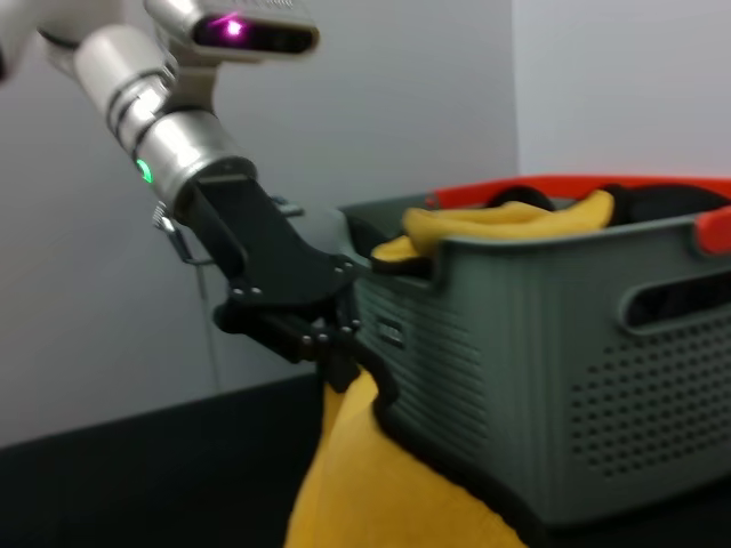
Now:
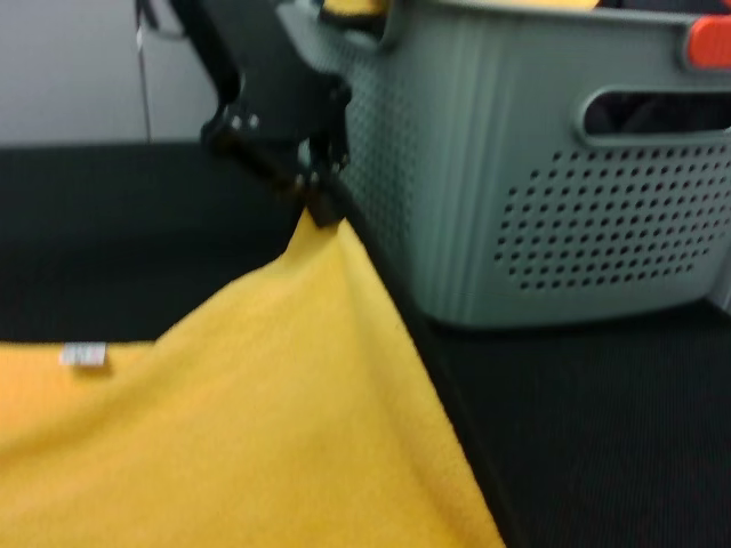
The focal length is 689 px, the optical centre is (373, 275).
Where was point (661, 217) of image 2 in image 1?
[715, 384]
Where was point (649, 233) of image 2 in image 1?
[708, 401]
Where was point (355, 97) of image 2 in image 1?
[410, 326]
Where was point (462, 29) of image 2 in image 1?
[501, 263]
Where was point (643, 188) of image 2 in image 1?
[691, 363]
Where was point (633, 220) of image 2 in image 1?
[690, 393]
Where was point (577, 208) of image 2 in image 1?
[637, 392]
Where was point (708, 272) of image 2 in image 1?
out of view
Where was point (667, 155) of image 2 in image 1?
[704, 330]
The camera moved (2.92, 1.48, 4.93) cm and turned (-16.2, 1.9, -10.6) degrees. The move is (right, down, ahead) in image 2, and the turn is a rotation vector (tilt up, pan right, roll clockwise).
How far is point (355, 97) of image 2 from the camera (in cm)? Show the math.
In image 1: (410, 326)
Lens distortion: small
Without the rotation = (410, 326) rotated by (16.2, -1.9, 10.6) degrees = (396, 134)
Shift in x = 396 - 355 = 41 px
Pixels from centre = 396 - 373 = 23 px
Depth = (focal length * move right - pixels from centre * move ahead) / shift = (689 * 2.92 - 23 * 4.93) / 41 = (2011.88 - 113.39) / 41 = 1898.49 / 41 = 46.3 cm
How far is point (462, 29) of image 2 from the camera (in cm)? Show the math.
In image 1: (501, 263)
Lens distortion: small
Without the rotation = (501, 263) rotated by (16.2, -1.9, 10.6) degrees = (501, 87)
Shift in y = 87 - 29 = 58 px
Pixels from centre = 87 - 275 = -188 px
Depth = (focal length * move down - pixels from centre * move ahead) / shift = (689 * 1.48 - (-188) * 4.93) / 58 = (1019.72 - (-926.84)) / 58 = 1946.56 / 58 = 33.6 cm
